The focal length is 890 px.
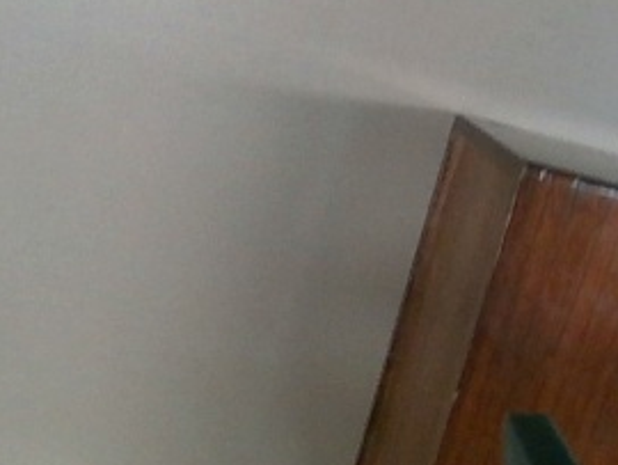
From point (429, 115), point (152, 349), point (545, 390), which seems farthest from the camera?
point (152, 349)

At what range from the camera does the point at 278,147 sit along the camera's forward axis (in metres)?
0.613

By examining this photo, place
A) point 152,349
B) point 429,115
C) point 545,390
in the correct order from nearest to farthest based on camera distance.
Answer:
point 545,390
point 429,115
point 152,349

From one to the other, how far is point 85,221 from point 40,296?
65 mm

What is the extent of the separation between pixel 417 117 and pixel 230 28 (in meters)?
0.142

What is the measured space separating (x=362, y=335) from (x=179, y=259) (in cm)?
14.0

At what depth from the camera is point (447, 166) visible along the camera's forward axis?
588 mm

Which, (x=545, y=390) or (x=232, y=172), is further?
(x=232, y=172)

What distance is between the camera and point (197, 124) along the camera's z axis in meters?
0.610

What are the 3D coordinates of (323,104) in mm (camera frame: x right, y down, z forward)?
(10, -89, 605)

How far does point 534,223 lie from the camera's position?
15.92 inches

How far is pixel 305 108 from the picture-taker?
60.6 cm

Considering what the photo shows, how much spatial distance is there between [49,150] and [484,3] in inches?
12.47

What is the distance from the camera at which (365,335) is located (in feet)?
2.108

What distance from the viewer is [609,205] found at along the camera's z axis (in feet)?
1.321

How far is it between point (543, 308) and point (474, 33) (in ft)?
0.806

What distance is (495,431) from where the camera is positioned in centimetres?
42.8

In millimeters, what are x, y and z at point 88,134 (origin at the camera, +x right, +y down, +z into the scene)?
(-154, -69, 613)

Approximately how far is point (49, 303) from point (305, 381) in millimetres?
191

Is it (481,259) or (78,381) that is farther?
(78,381)

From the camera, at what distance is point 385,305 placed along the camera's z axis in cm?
63.7

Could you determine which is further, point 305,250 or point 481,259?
point 305,250

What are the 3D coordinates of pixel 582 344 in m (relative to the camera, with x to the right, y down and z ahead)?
(0.125, 0.050, 0.417)
